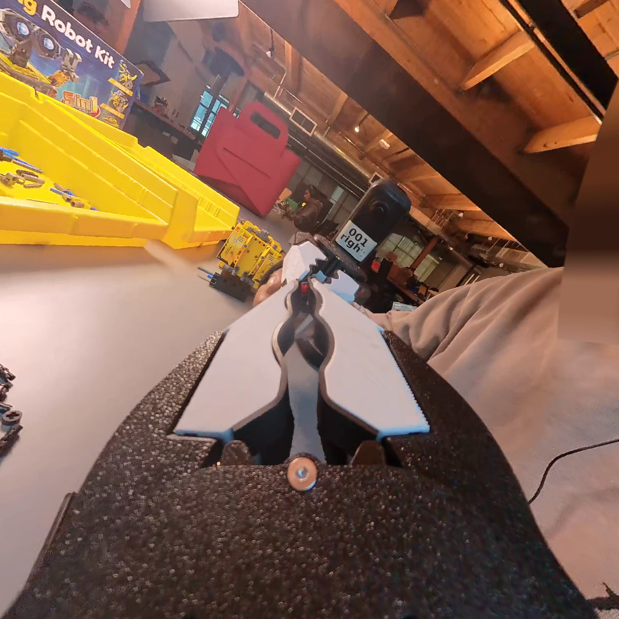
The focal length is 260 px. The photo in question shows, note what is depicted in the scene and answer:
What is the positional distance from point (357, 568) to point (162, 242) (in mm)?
523

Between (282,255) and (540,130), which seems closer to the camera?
(282,255)

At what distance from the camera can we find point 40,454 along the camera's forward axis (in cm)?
14.0

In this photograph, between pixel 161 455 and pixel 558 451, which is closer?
pixel 161 455

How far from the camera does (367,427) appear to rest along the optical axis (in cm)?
6.5

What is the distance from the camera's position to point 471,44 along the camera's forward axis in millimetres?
2938

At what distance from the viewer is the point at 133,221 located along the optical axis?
1.095 feet

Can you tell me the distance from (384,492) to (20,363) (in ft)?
0.78

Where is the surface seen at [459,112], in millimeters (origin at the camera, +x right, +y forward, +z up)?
(1908, 3309, 2503)

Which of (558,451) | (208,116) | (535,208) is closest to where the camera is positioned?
(558,451)

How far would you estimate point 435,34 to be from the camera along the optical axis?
3.00 meters

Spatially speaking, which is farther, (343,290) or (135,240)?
(135,240)

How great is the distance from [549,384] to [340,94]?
595.4 centimetres

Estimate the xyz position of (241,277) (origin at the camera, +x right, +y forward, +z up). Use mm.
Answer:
(-113, 434, 53)

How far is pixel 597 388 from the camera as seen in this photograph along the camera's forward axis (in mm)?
192

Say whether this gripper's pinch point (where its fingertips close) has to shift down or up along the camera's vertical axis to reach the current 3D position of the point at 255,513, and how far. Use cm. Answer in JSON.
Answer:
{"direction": "down", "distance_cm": 5.1}

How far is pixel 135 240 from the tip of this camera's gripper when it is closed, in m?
0.35

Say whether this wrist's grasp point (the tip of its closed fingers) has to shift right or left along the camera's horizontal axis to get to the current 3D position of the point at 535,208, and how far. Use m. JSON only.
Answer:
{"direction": "right", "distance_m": 3.255}

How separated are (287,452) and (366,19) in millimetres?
4453

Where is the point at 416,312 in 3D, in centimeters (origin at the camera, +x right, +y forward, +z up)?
(17.4, 42.4, -0.6)

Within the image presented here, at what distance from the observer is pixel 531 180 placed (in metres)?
3.53

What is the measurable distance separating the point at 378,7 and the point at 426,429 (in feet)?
14.87

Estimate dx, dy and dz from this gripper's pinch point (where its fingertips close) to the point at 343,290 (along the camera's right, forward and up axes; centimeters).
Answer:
(2.7, 5.0, 0.0)

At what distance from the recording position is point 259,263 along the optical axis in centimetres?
43.5

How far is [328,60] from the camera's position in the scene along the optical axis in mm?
3350

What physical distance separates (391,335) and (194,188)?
2.185 feet

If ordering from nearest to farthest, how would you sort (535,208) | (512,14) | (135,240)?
(135,240), (512,14), (535,208)
